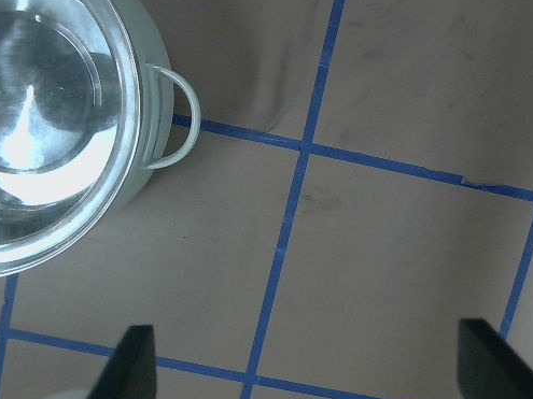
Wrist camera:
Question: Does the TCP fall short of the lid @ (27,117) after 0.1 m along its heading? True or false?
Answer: True.

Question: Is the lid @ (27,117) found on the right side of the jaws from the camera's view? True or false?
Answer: False.

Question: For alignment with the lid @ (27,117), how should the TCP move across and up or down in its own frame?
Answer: 0.195 m left, then 0.062 m up.

